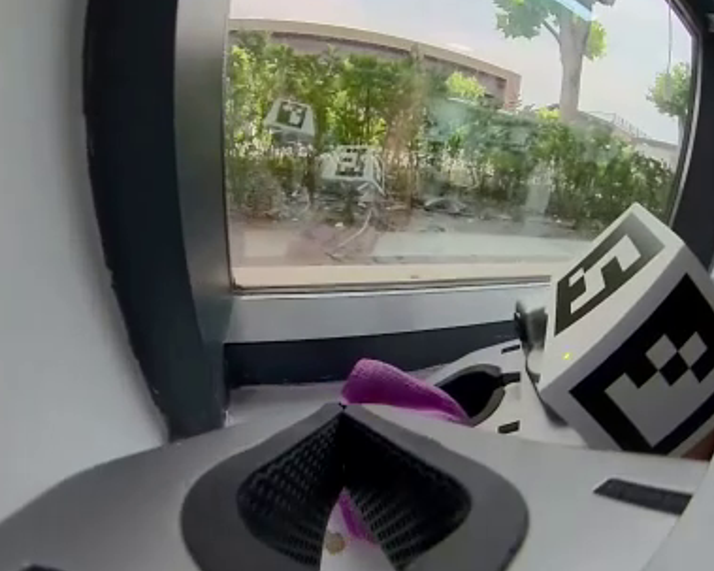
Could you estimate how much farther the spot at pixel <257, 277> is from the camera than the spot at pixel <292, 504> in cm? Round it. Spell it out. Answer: Twenty-one centimetres
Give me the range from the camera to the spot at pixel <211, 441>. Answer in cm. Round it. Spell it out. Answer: Seven centimetres
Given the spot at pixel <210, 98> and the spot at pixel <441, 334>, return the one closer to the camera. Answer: The spot at pixel <210, 98>
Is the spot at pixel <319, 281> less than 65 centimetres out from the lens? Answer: Yes
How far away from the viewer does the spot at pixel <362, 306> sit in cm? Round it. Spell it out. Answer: Twenty-eight centimetres
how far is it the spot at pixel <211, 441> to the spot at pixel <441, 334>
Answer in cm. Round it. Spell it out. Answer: Twenty-three centimetres
